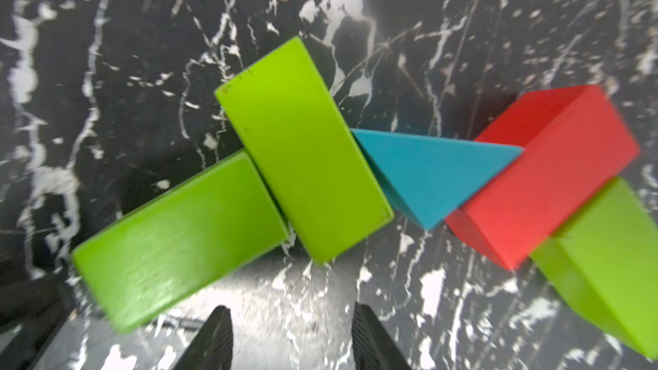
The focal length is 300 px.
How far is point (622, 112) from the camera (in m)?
0.131
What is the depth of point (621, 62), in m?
0.130
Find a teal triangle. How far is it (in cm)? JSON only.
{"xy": [429, 177], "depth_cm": 9.6}
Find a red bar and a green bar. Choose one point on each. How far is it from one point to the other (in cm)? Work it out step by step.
Red bar: at (543, 177), depth ≈ 10.0 cm
Green bar: at (181, 236), depth ≈ 9.2 cm
Gap across the image ≈ 12.1 cm
Depth gap = 10.0 − 9.2 = 0.8 cm
Distance = √(gap across the image² + depth gap²) = √(12.1² + 0.8²) = 12.1 cm
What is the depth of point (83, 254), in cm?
9.0
